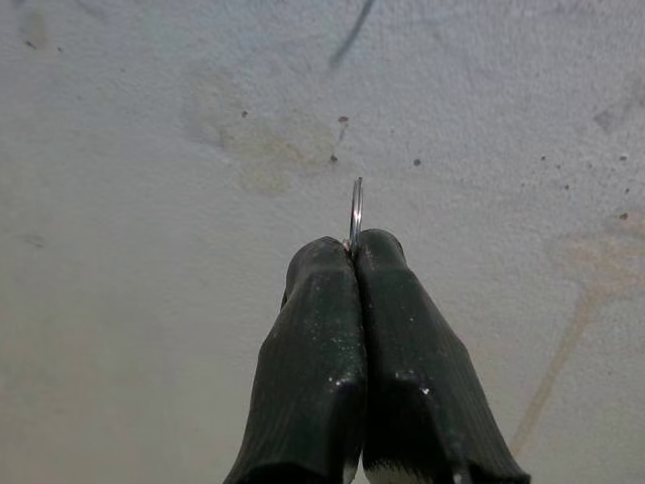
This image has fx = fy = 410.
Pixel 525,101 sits 9 in from the camera.
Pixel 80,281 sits 15 in from the camera.
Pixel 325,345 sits 2 in from the camera.
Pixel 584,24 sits 8 in from the camera.
